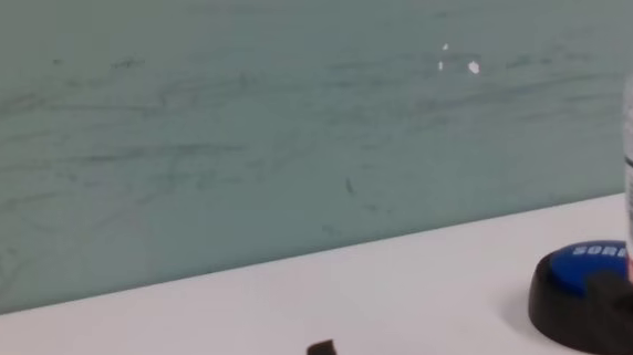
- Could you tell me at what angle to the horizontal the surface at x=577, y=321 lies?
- 82°
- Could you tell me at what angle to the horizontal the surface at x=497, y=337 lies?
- 0°
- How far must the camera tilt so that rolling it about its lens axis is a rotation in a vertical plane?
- 16°
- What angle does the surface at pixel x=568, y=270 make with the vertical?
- 73°
